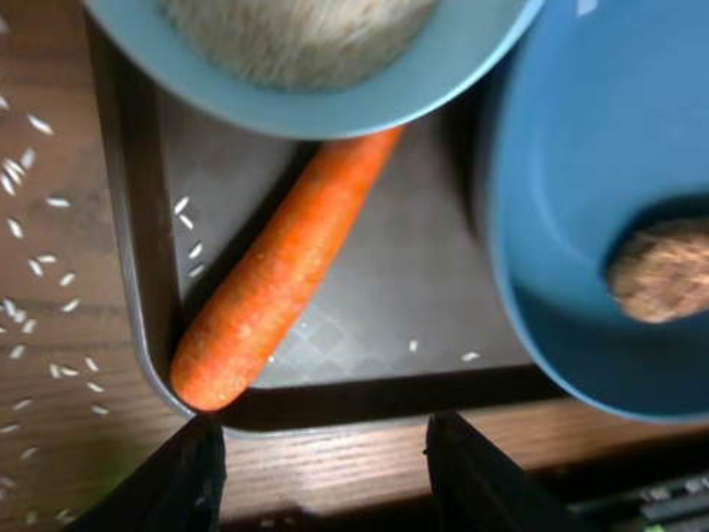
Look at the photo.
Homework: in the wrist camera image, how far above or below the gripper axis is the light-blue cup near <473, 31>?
up: 0.07 m
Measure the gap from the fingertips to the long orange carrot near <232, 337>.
0.07 m
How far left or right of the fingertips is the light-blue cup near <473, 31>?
right: 0.04 m
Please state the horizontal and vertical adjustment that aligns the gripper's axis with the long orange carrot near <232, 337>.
left: 0.03 m, then down: 0.02 m
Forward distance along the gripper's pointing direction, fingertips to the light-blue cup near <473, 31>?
0.07 m
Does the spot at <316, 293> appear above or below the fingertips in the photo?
above
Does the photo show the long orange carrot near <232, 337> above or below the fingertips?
above
